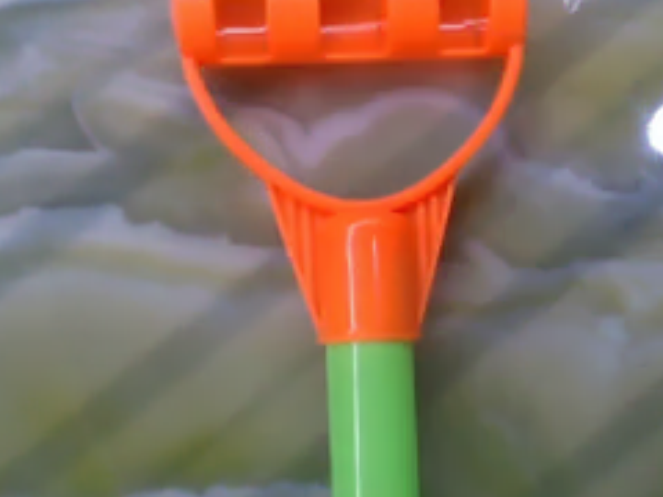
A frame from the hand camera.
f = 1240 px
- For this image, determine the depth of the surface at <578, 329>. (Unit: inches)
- 11.3 in
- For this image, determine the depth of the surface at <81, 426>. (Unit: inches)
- 11.1 in
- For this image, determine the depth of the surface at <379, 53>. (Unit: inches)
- 10.9 in
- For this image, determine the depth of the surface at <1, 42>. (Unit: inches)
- 11.3 in
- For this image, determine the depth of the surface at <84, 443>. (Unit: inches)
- 11.1 in
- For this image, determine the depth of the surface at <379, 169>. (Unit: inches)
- 11.3 in
